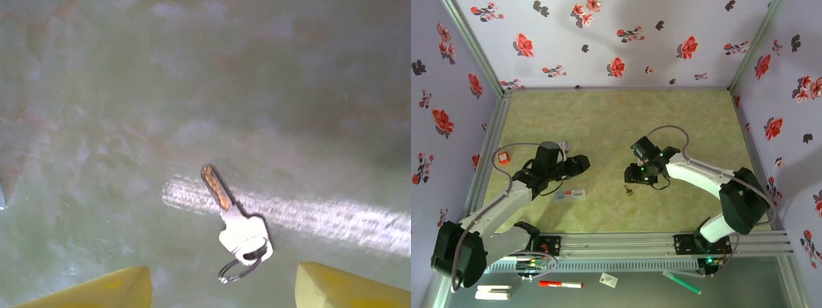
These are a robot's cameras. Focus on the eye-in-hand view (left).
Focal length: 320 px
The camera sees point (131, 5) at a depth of 150 millimeters.
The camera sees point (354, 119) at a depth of 124 millimeters.
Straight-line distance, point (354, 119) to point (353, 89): 12 millimeters.
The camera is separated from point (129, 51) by 156 millimeters.
